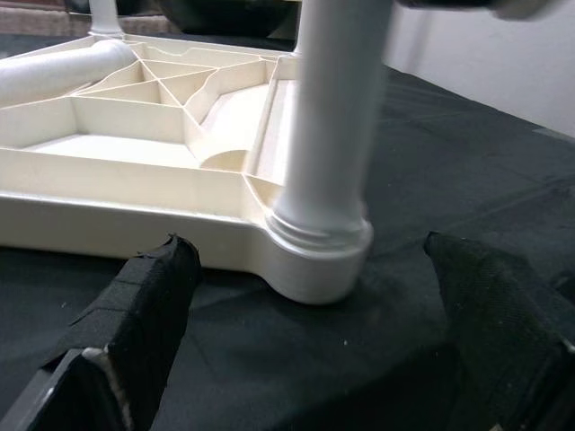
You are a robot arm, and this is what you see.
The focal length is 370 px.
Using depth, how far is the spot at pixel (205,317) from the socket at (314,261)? roughly 0.056 m
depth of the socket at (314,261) roughly 0.169 m
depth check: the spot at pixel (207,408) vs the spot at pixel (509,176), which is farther the spot at pixel (509,176)
